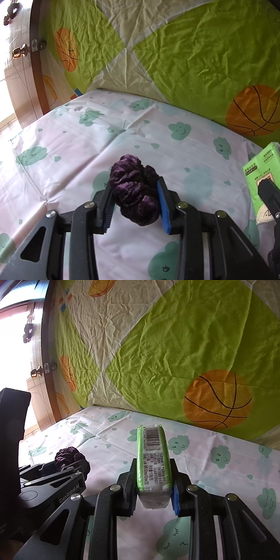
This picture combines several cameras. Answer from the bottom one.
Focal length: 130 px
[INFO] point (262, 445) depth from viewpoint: 20.1 cm
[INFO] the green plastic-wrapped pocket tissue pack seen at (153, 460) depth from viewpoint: 9.5 cm
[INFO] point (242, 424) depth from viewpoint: 22.5 cm
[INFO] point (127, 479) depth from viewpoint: 8.7 cm
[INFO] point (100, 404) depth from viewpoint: 47.5 cm
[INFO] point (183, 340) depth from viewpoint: 21.1 cm
